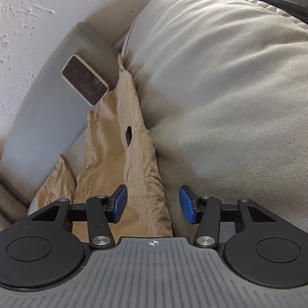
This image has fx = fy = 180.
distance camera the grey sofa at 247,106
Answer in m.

0.134 m

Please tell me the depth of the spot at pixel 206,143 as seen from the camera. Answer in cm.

15.6 cm

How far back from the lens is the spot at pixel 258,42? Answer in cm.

13.7 cm

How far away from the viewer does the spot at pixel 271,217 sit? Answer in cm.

6.6 cm

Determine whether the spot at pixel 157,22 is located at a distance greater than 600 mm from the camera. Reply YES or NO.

NO

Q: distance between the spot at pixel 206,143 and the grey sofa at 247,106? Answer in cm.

5.0 cm

